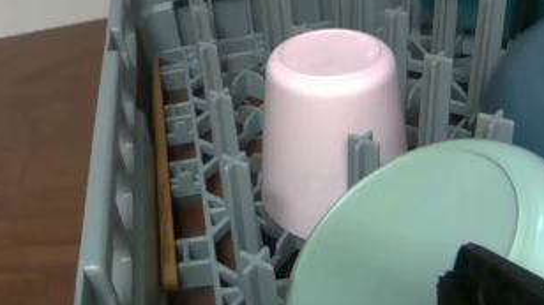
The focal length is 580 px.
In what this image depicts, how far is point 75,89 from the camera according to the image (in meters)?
0.476

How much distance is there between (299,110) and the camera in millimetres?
257

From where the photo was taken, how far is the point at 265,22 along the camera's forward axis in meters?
0.447

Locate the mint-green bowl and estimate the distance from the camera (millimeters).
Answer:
(398, 245), 195 millimeters

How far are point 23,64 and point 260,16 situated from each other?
23.8 cm

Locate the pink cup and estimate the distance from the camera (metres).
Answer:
(331, 119), 0.254 metres

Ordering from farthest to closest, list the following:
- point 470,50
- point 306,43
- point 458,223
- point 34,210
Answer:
point 470,50 > point 34,210 > point 306,43 > point 458,223

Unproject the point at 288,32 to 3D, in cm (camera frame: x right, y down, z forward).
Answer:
(1.2, -9.3, 44.8)

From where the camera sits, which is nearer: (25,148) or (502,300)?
(502,300)

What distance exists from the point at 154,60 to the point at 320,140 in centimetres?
24.1

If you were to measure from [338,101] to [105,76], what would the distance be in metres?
0.124

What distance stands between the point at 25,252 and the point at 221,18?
24.5cm

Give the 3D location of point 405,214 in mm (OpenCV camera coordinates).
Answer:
(42, 19, 203)

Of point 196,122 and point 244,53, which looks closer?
point 196,122

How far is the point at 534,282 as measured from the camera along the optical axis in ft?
0.292

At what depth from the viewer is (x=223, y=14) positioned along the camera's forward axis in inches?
18.38

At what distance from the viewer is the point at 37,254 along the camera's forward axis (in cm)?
32.7

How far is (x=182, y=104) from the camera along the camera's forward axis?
412 mm

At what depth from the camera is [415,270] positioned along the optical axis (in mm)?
183
